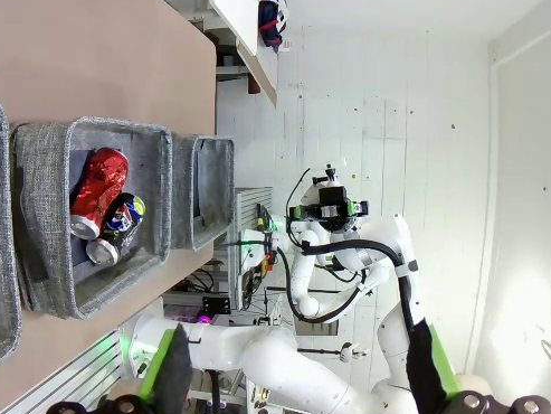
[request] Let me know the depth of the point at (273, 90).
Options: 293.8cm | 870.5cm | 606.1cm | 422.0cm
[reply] 293.8cm
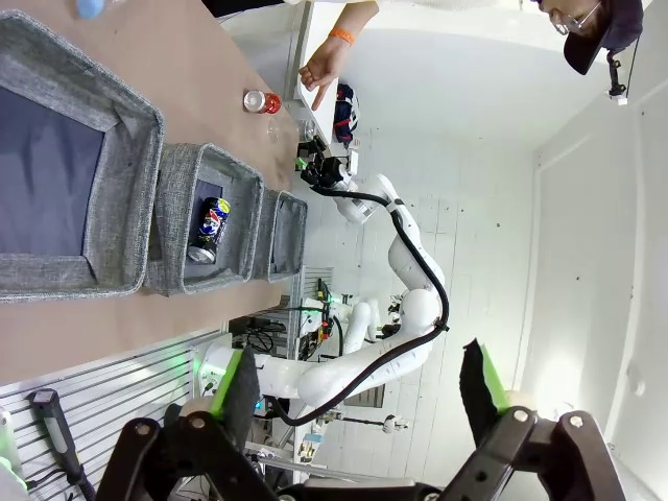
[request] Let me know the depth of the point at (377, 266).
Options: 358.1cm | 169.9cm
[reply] 358.1cm
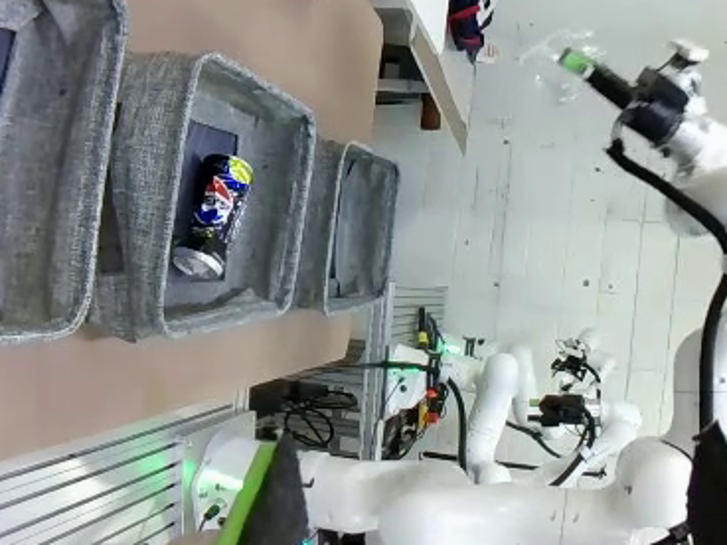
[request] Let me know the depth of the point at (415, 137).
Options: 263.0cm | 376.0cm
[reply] 376.0cm
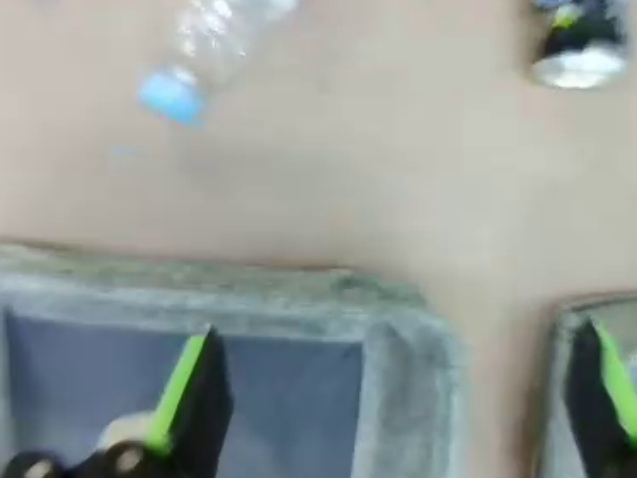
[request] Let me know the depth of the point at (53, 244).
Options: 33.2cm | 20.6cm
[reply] 33.2cm
